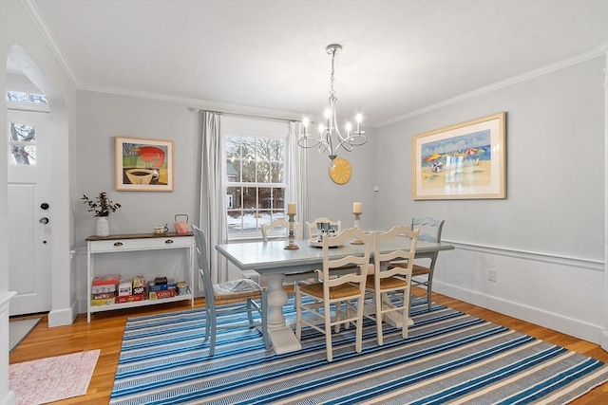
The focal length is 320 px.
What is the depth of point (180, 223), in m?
3.734
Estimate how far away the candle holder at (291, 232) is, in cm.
296.2
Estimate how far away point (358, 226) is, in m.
3.217
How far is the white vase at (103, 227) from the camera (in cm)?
342.1
